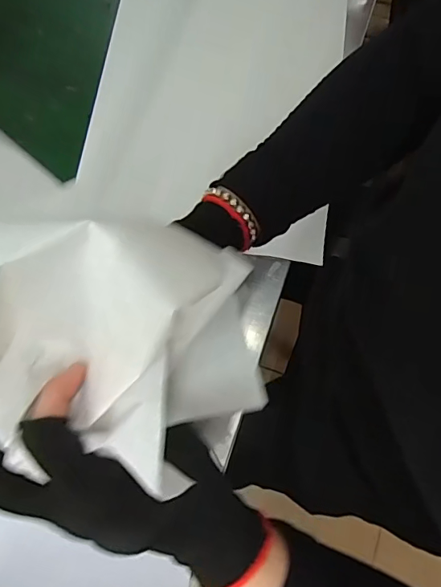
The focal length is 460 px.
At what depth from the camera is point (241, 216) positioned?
28.6 centimetres

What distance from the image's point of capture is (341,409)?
0.42 metres

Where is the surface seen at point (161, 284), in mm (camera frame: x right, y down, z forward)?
(-27, -5, 208)

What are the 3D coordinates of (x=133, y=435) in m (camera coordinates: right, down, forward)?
(-0.039, 0.063, 0.214)

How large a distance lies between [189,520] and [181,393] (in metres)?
0.07

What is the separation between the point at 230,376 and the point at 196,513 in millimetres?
77

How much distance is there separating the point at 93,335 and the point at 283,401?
237mm

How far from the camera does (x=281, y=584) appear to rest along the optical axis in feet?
0.87

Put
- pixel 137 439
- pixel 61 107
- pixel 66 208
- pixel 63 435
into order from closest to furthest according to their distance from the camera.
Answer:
pixel 137 439 → pixel 63 435 → pixel 66 208 → pixel 61 107

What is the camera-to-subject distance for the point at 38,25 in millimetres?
626

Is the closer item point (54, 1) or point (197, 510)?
point (197, 510)

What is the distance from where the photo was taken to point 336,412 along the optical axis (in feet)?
1.39

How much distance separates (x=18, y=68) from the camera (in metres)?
0.61

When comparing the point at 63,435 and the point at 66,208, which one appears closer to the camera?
the point at 63,435

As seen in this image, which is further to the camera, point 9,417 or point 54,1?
point 54,1

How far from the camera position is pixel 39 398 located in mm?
236

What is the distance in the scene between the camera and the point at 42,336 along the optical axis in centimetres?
24.4

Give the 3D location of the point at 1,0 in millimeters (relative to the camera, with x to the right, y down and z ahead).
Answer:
(-321, -429, 629)

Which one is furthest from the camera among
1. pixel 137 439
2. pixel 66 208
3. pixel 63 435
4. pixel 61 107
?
pixel 61 107

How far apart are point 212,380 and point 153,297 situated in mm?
67

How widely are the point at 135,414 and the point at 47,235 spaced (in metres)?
0.09

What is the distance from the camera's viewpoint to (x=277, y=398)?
0.43 metres

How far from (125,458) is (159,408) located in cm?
2.7
